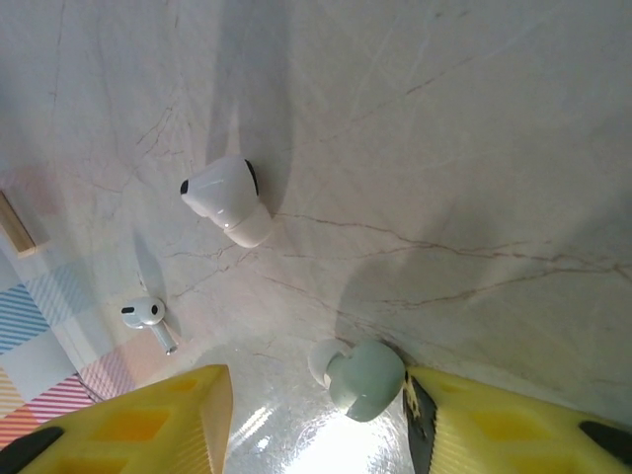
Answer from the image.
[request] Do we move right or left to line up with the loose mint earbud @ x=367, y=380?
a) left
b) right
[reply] b
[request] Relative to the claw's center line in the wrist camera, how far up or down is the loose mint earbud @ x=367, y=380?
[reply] Up 7 millimetres
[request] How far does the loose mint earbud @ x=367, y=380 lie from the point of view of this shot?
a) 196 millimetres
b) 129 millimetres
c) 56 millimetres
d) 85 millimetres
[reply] d
